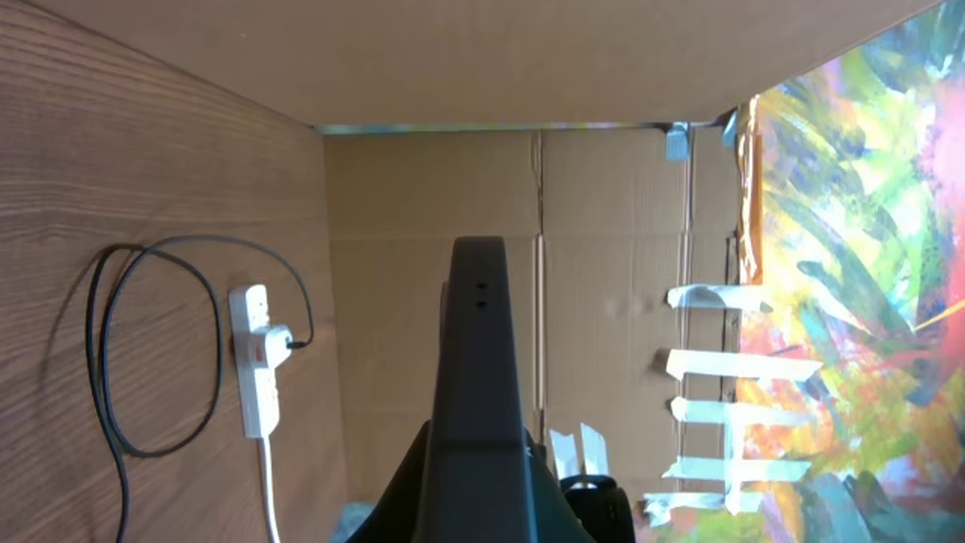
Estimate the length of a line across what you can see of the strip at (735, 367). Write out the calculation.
True size ~ 31.2 cm
Edges: (667, 363), (813, 373)
Apparent size = sqrt((813 - 667)**2 + (373 - 363)**2) = 146 px
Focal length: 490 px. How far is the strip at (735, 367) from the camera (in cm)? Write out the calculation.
Distance from the camera = focal length * true size / apparent size = 490 * 31.2 / 146 = 104.7 cm
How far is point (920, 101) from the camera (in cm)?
95.4
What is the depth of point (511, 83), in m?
0.651
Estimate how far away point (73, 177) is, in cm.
39.6
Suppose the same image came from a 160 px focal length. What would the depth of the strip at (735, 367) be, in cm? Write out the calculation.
Distance from the camera = focal length * true size / apparent size = 160 * 31.2 / 146 = 34.2 cm
